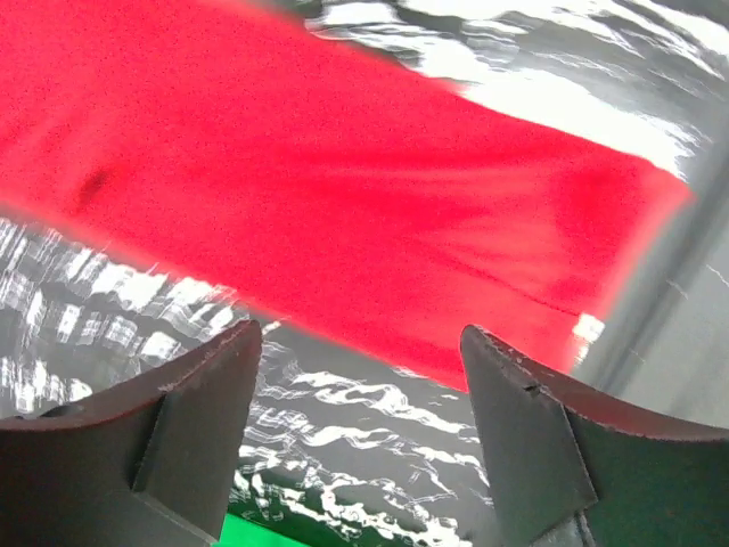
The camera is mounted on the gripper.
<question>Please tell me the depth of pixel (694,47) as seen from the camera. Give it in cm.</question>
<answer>29.3 cm.</answer>
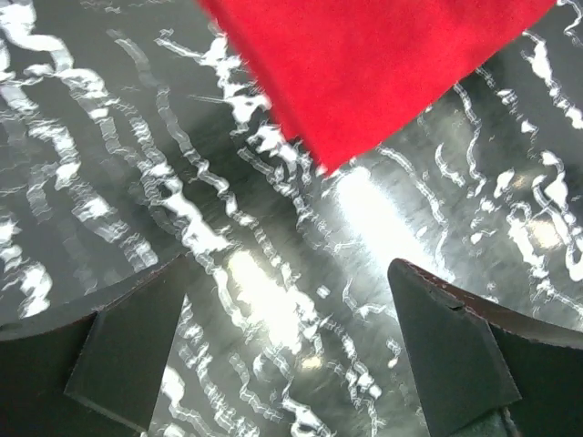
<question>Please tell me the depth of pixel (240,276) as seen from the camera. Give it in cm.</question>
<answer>31.8 cm.</answer>
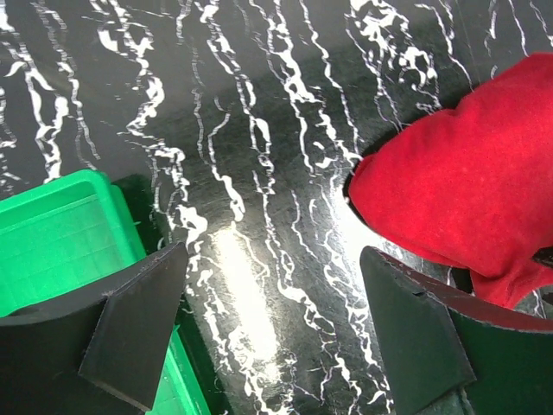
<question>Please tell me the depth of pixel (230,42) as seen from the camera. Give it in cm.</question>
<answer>36.7 cm.</answer>
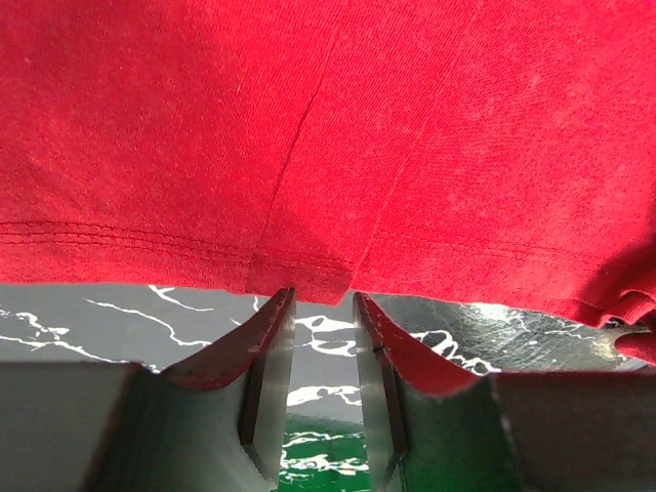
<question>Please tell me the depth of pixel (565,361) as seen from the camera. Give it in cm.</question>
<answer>23.1 cm.</answer>
